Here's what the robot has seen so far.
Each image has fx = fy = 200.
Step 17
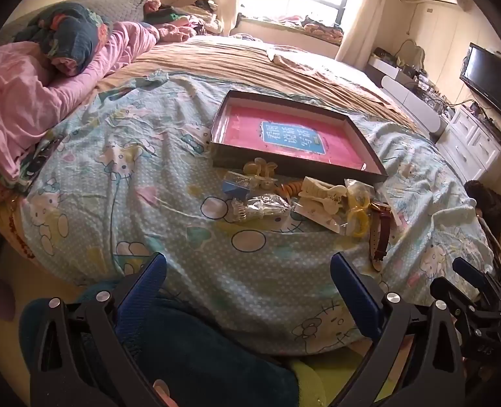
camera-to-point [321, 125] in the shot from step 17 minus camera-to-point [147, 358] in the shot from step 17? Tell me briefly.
32.1 cm, approximately.

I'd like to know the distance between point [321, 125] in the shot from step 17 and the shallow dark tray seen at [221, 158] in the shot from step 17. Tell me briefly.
Estimated: 29.0 cm.

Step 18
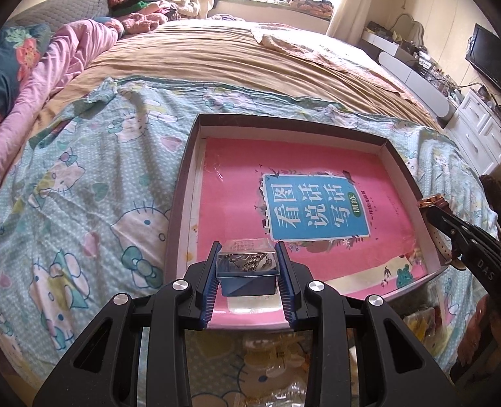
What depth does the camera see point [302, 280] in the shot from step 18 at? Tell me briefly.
8.3 cm, roughly.

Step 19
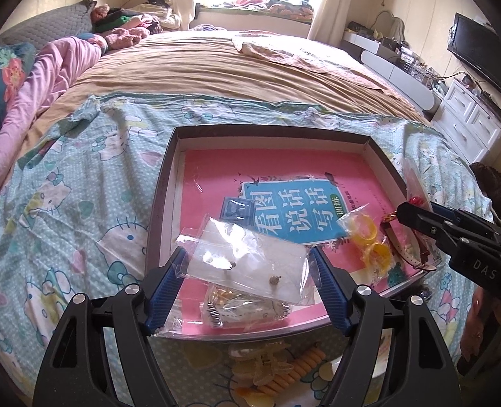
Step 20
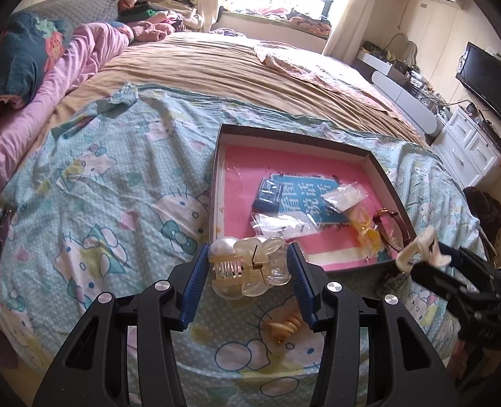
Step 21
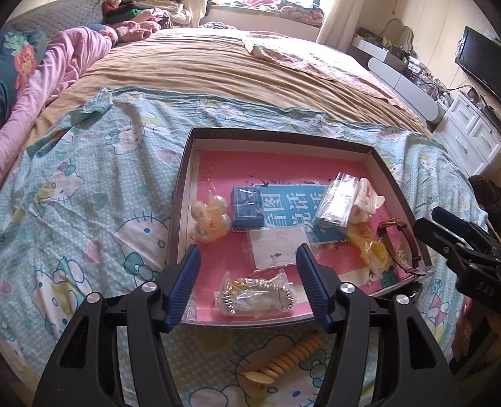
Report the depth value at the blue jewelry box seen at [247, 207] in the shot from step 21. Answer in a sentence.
The camera is 19.5 cm from the blue jewelry box seen at [247, 207] in the shot from step 21.

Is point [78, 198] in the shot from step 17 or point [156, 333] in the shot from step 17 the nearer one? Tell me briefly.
Point [156, 333] in the shot from step 17, I think.

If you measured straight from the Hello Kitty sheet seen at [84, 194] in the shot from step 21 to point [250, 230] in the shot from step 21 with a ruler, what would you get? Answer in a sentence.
It comes to 22.4 cm.

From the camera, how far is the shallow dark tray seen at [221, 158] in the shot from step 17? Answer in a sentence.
It's about 27.3 cm away.

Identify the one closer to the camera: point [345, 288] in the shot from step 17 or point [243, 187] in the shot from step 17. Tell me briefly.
Point [345, 288] in the shot from step 17, it seems.

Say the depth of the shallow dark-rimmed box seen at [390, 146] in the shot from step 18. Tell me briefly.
26.1 cm, roughly.

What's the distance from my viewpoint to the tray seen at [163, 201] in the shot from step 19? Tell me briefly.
Looks like 17.5 cm.

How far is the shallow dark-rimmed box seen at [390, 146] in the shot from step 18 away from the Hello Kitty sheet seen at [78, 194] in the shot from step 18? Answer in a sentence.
That's roughly 46.1 cm.

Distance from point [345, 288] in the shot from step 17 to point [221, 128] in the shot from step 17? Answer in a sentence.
I get 32.7 cm.

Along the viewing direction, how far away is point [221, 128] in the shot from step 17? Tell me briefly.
About 34.3 cm from the camera.

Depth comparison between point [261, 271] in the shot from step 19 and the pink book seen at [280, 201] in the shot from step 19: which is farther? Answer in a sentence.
The pink book seen at [280, 201] in the shot from step 19 is further away.

